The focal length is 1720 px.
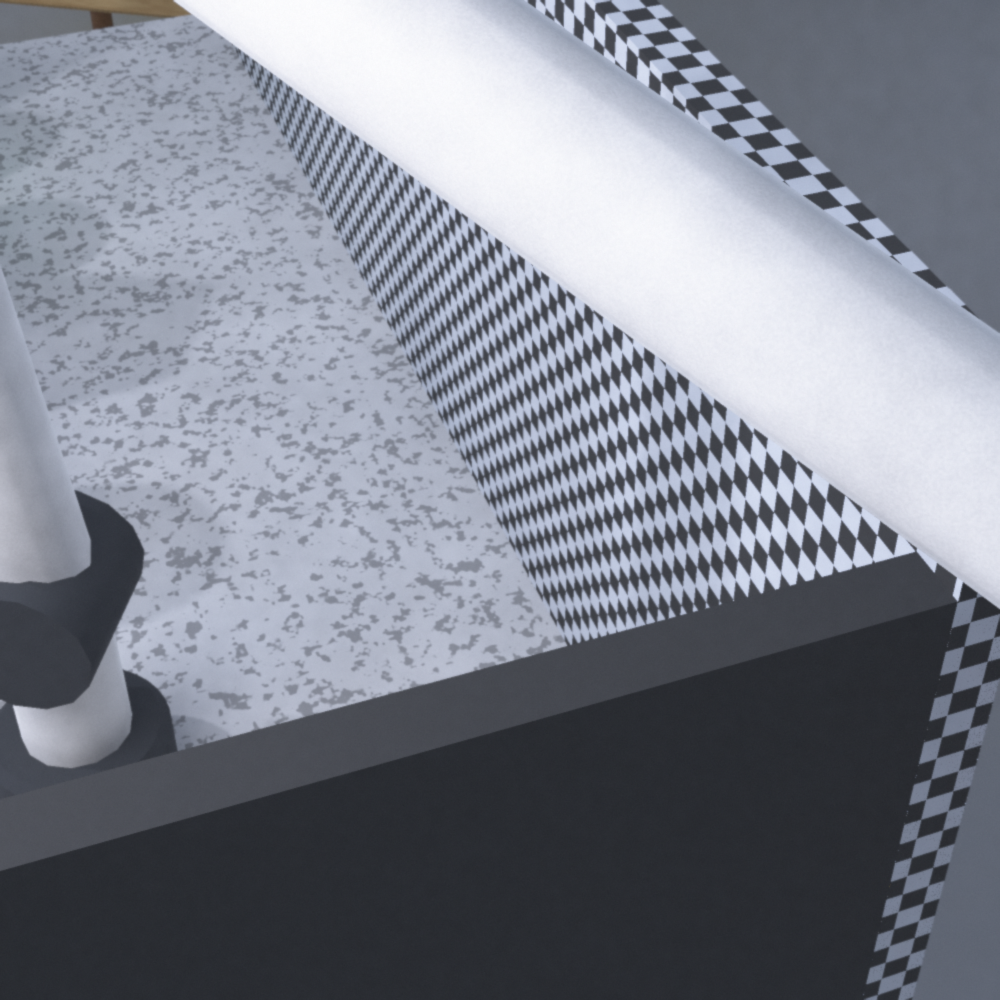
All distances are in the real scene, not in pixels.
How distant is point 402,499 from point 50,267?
299 millimetres

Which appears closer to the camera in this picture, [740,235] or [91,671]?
[740,235]

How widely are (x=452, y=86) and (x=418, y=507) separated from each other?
0.51m

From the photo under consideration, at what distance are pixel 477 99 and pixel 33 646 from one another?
1.129 feet

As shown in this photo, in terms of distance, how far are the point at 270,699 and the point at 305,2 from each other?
0.44 m

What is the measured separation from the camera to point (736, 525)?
0.56 m

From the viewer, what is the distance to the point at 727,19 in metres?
2.79

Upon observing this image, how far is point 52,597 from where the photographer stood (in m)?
0.61

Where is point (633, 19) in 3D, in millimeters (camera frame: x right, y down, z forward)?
(43, -156, 560)

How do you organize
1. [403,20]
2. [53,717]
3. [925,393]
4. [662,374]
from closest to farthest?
1. [925,393]
2. [403,20]
3. [662,374]
4. [53,717]

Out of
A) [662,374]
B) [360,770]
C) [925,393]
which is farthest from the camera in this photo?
[662,374]

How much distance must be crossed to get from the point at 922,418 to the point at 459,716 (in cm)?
13.7

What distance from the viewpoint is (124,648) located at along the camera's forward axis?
77.4 cm

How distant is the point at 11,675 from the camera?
0.63m

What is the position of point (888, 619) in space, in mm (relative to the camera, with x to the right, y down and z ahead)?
(97, 30, 430)

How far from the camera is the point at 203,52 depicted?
1.22 metres

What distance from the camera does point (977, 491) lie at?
32.3cm

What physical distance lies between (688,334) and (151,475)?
56.7 centimetres

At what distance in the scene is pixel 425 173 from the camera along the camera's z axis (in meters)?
0.36

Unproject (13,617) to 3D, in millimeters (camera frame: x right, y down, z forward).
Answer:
(-172, 42, 609)

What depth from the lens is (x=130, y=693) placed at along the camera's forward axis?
0.71 meters

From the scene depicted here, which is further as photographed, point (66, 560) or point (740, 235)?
point (66, 560)

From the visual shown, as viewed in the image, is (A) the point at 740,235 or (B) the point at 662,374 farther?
(B) the point at 662,374
